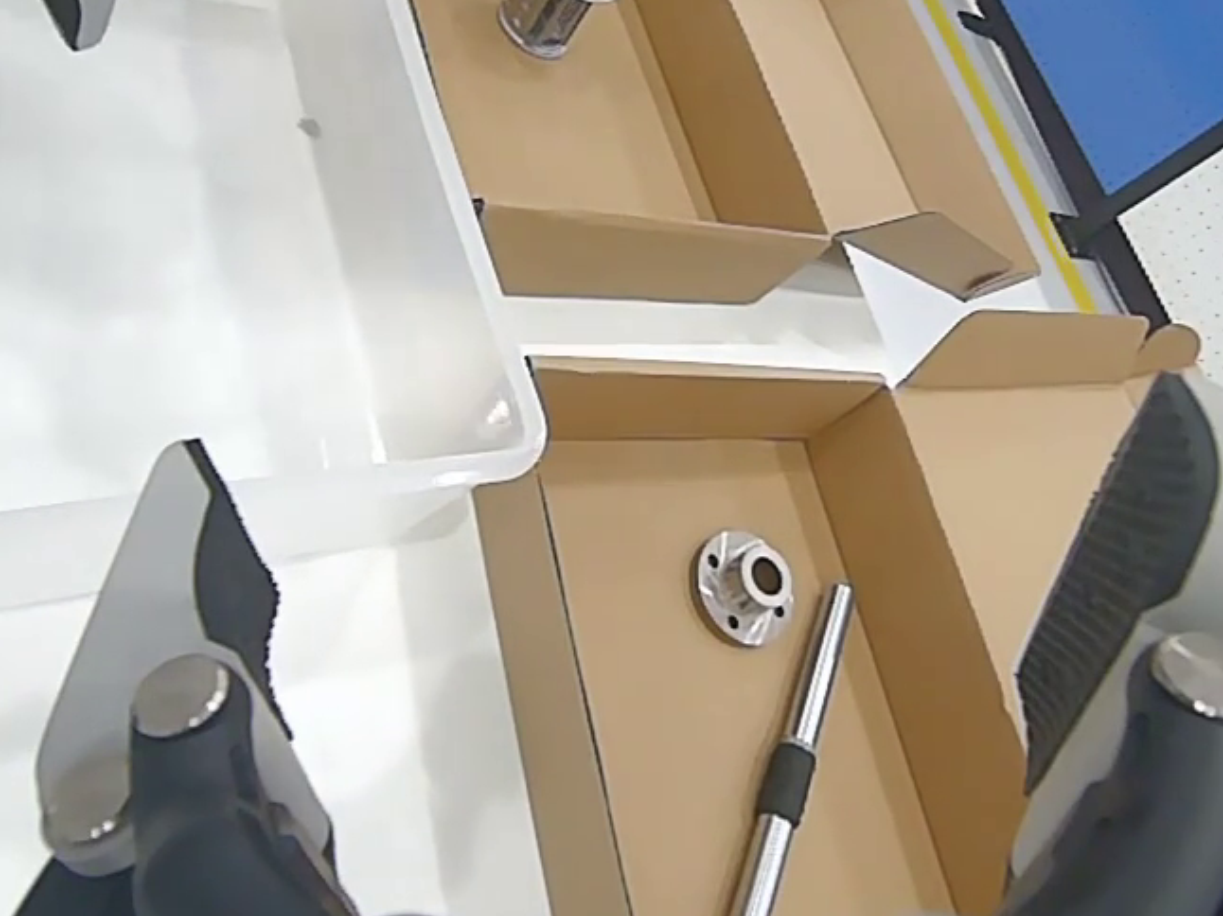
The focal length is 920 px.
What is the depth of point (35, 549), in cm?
24.3
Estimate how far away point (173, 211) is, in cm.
36.4
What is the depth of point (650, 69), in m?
0.595
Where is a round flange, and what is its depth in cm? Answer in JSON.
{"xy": [743, 580], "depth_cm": 41.2}
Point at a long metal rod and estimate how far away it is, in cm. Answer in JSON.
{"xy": [792, 761], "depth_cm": 37.7}
